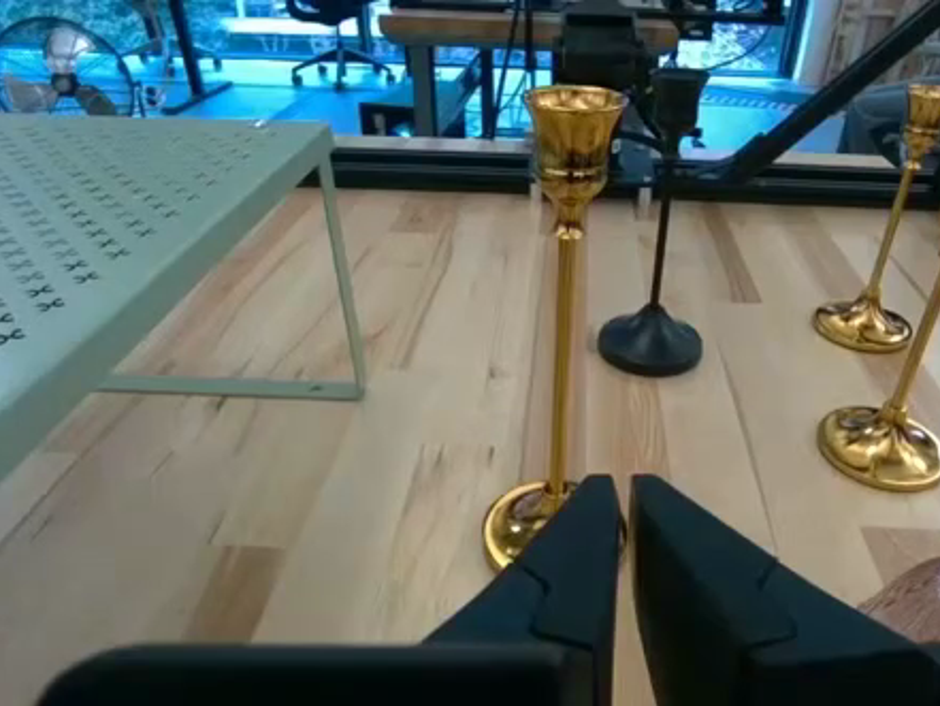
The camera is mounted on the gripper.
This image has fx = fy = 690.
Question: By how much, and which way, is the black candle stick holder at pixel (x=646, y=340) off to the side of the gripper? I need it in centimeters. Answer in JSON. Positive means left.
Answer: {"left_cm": -4.3}

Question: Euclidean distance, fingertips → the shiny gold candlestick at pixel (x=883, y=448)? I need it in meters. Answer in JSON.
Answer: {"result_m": 0.308}

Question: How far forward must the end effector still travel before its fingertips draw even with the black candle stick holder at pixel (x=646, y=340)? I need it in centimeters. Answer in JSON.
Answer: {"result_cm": 33.9}

